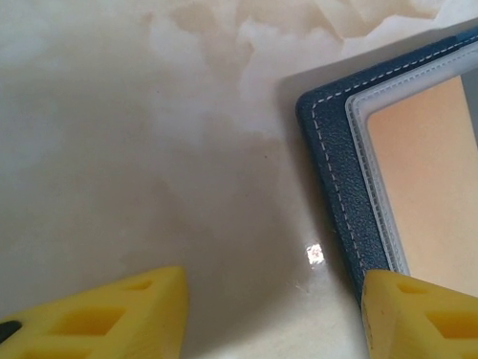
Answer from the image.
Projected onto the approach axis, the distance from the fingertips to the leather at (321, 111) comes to 2 centimeters.
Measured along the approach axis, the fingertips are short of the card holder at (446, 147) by 3 centimeters.
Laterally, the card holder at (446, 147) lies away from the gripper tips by 5 centimeters to the right.
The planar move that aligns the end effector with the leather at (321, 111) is 1 centimeter to the right and 4 centimeters up.
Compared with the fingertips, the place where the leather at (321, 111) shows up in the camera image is higher.
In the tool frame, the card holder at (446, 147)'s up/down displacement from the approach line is 2 centimeters up.
